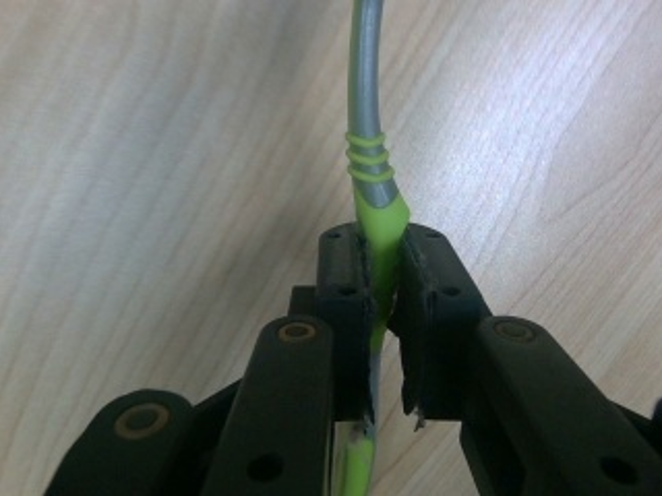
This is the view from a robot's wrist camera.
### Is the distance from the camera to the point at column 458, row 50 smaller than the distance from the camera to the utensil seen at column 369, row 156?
no

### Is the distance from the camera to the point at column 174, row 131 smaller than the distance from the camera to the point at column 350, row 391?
no

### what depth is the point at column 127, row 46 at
12.1 centimeters

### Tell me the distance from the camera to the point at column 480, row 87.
12.5 centimeters

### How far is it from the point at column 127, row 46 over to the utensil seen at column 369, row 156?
8.0 centimeters

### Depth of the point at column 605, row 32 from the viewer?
12.4 centimeters

